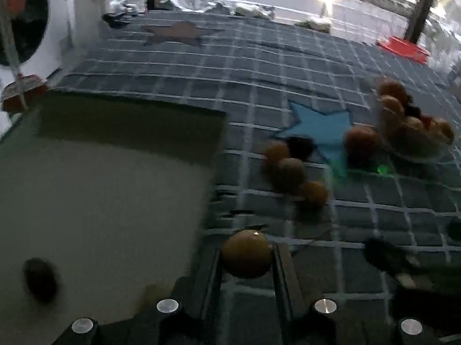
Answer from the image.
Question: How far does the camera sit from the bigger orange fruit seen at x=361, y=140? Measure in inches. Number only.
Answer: 10.1

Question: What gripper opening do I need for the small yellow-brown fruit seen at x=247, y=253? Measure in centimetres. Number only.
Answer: 2.1

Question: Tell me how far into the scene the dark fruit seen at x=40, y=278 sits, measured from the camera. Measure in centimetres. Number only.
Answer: 12.9

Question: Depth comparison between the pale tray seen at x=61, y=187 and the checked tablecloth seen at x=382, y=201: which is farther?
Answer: checked tablecloth

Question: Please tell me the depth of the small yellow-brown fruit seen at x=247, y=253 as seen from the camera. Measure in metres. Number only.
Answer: 0.111

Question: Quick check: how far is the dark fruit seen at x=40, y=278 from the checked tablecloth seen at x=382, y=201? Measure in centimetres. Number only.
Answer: 27.8

